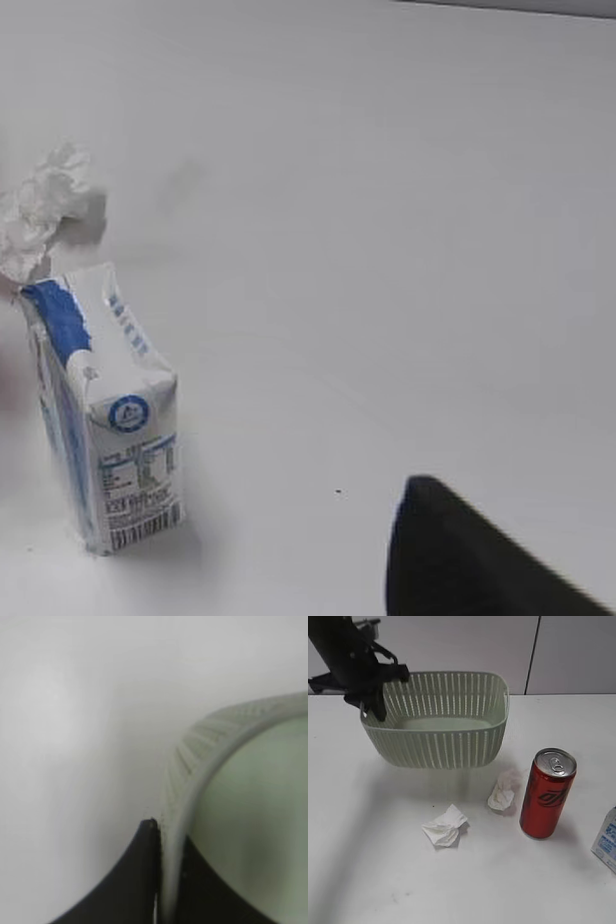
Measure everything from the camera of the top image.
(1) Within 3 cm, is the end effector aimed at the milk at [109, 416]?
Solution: no
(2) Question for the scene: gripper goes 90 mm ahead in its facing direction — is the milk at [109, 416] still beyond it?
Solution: yes
